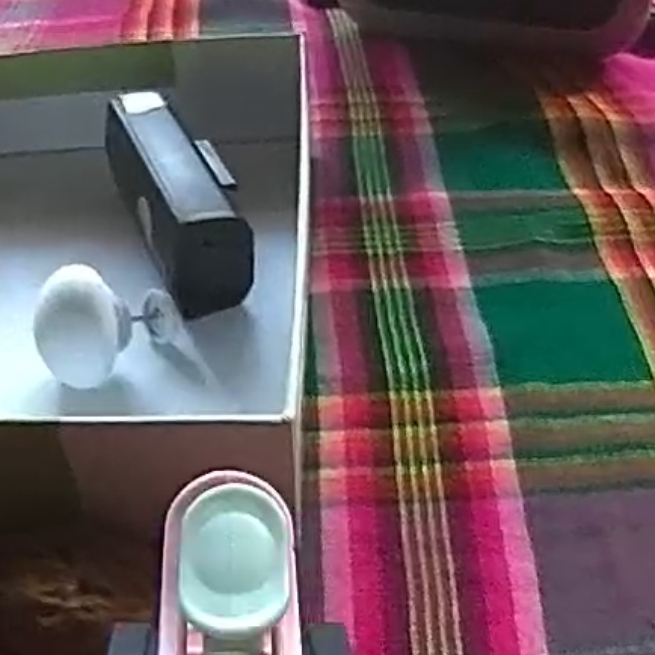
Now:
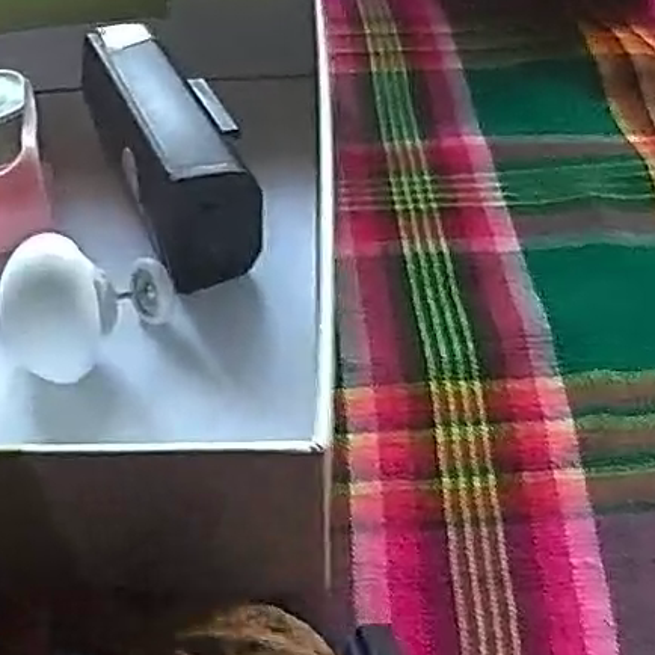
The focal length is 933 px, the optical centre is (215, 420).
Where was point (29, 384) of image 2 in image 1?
[58, 388]
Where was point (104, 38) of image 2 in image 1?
[124, 103]
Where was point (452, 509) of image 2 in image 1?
[403, 490]
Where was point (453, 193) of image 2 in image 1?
[416, 239]
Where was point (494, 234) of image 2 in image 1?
[449, 272]
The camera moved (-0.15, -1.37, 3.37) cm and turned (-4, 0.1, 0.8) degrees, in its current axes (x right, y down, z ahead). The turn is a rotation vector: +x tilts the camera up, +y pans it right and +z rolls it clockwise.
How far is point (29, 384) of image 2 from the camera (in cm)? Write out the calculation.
Same point in image 1: (58, 388)
Lens distortion: small
Without the rotation = (58, 388) rotated by (4, -0.1, -0.8) degrees = (55, 325)
Shift in y = 325 - 384 = -59 px
Pixels from centre = 325 - 420 = -95 px
Depth = (focal length * move down - pixels from centre * move ahead) / shift = (933 * (-1.37) - (-95) * 3.37) / (-59) = (-1278.21 - (-320.15)) / (-59) = -958.06 / (-59) = 16.2 cm
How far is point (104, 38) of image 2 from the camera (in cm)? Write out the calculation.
Same point in image 1: (124, 103)
Lens distortion: too large to triangulate
Depth ~ 19.4 cm
